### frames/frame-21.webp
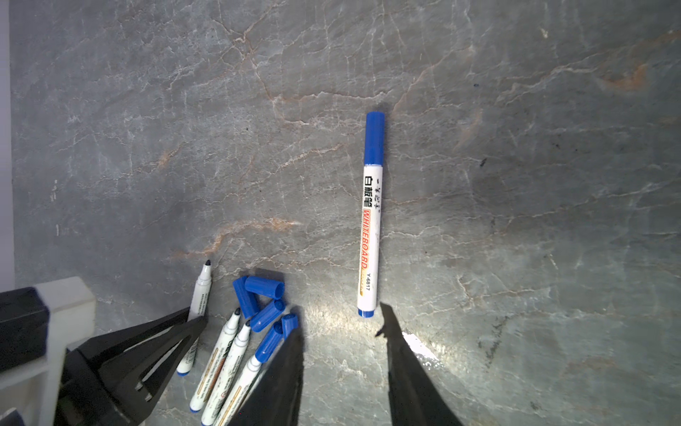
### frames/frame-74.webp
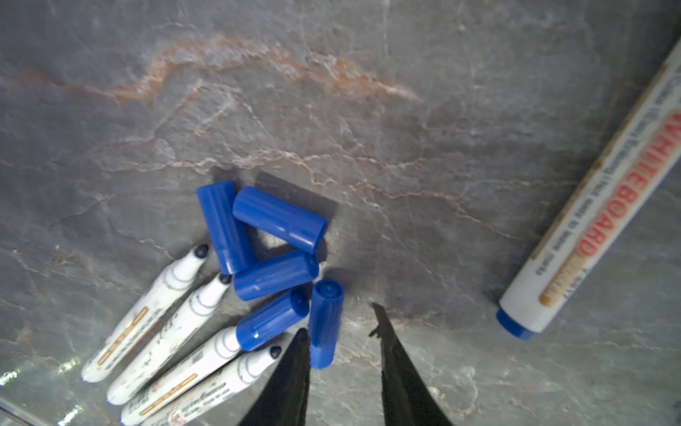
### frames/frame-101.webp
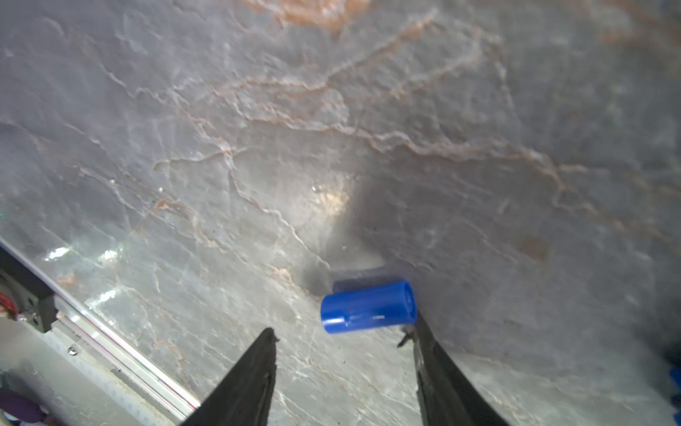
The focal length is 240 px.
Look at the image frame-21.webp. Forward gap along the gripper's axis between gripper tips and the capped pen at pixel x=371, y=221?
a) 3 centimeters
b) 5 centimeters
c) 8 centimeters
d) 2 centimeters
c)
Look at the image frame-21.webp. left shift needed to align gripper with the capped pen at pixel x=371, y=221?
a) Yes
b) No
b)
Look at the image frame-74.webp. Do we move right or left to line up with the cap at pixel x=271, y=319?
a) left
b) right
a)
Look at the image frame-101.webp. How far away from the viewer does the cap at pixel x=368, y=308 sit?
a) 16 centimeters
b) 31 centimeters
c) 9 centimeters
c)
